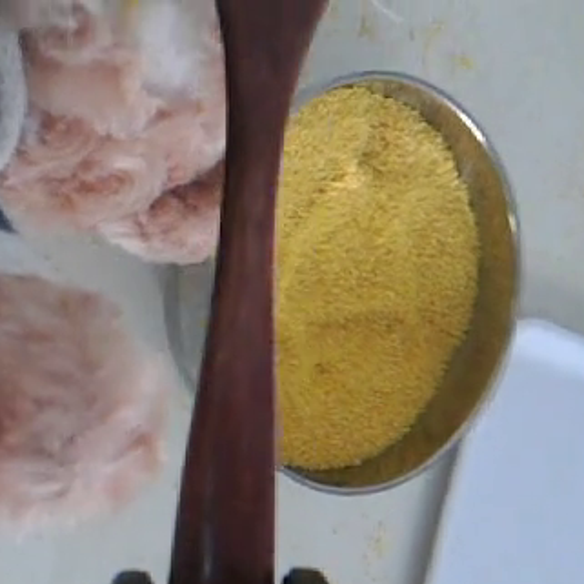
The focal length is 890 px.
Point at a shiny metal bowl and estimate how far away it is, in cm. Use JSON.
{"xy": [473, 368], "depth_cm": 34.1}
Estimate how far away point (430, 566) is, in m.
0.421
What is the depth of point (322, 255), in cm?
31.5
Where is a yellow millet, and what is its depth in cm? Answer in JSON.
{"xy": [377, 226], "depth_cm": 32.1}
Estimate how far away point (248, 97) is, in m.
0.117
